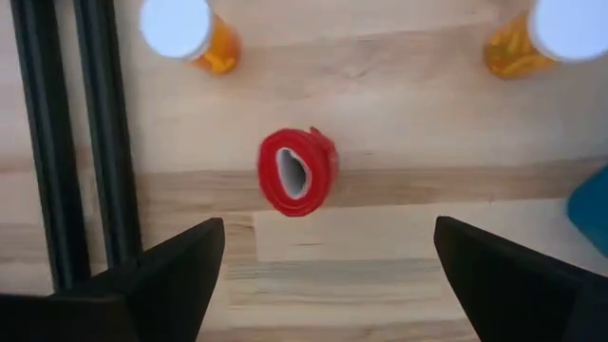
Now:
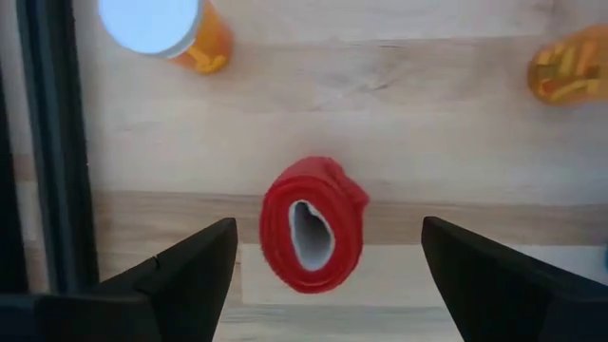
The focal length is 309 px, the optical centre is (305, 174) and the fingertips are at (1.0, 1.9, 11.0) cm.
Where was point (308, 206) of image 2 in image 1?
[290, 152]
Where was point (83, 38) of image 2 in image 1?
[125, 51]
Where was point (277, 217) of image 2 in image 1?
[268, 161]
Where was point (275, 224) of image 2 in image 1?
[267, 167]
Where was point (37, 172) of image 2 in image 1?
[94, 161]
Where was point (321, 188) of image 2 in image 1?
[298, 138]
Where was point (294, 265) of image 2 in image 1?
[282, 194]
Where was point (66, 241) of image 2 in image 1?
[118, 214]
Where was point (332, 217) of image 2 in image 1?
[307, 158]
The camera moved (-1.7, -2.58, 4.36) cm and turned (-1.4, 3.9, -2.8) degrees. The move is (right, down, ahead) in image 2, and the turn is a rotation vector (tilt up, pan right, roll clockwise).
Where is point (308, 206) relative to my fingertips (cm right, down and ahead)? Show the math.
In image 1: (290, 152)
Lens distortion: small
With the camera's turn undone = (290, 152) rotated by (1.4, -3.9, 2.8) degrees = (270, 143)
Disparity in y = 143 - 206 = -63 px
Pixels from centre = 143 - 174 = -31 px
Depth = (focal length · move down - pixels from centre · move ahead) / disparity = (309 · (-2.58) - (-31) · 4.36) / (-63) = (-797.22 - (-135.16)) / (-63) = -662.06 / (-63) = 10.5 cm
Right of the camera = (x - centre x) · depth / focal length = (308 - 305) · 10.5 / 309 = 0.1 cm
Down from the camera = (y - centre y) · depth / focal length = (206 - 174) · 10.5 / 309 = 1.1 cm
From the fingertips = (right, down, depth) - fingertips = (0.1, 1.1, 10.5) - (1.0, 1.9, 11.0) = (-0.9, -0.8, -0.5) cm
Between the fingers? yes
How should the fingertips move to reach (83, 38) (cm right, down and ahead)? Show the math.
In image 1: (125, 51)
Lens distortion: small, but the parallax is too slight for a reliable depth
Estimated depth ≈ 20.0 cm
Right of the camera ≈ -14.6 cm
Down from the camera ≈ -8.9 cm
From the fingertips = (right, down, depth) - fingertips = (-14.6, -8.9, 20.0) - (1.0, 1.9, 11.0) = (-15.6, -10.8, 9.0) cm
Between the fingers? no
